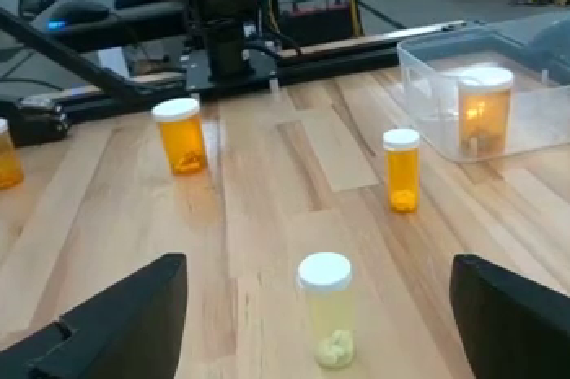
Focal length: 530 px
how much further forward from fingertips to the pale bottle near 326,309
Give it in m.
About 0.139 m, forward only.
